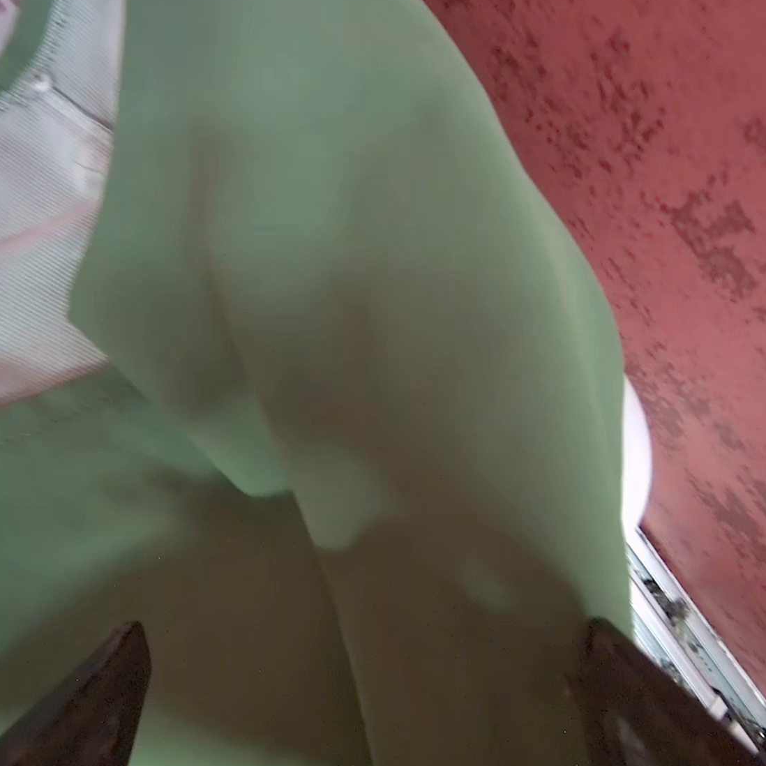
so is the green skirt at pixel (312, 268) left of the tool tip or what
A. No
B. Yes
B.
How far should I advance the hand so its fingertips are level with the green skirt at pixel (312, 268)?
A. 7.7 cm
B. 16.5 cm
A.
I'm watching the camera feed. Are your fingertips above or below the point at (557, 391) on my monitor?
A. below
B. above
A.
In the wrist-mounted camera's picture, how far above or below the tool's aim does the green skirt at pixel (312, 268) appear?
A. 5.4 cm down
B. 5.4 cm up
B.
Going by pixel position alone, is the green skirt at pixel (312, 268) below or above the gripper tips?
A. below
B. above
B.
